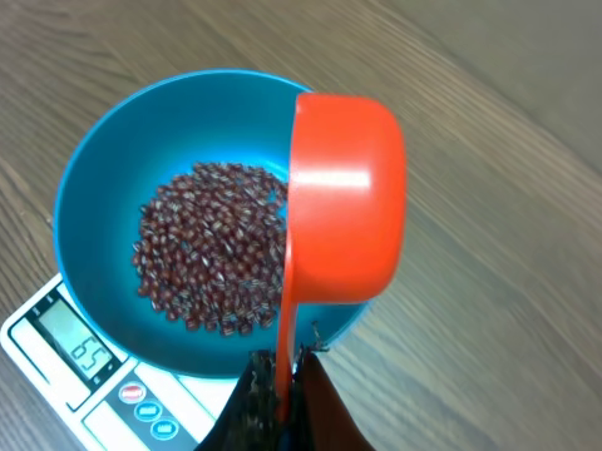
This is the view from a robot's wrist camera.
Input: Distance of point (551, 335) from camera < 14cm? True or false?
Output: false
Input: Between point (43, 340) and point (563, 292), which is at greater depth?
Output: point (563, 292)
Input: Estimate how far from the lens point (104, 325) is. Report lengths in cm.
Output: 18.0cm
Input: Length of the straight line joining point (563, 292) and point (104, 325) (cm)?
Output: 32.5cm
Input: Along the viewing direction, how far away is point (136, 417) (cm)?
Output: 23.8cm
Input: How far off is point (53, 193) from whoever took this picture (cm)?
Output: 29.8cm
